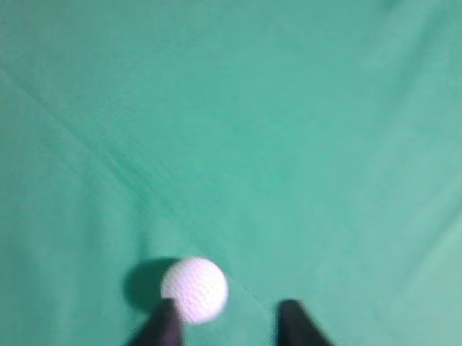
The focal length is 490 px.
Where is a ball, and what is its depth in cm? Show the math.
Location: (193, 281)
Edges: (174, 264), (218, 313)
Apparent size = √((218 - 174)² + (313 - 264)²) = 66 px
Real size ≈ 4.0 cm
Depth = focal length × real size / apparent size = 490 × 4.0 / 66 = 29.7 cm
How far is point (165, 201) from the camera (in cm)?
34.0
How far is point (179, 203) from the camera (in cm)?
34.0
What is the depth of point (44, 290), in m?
0.324
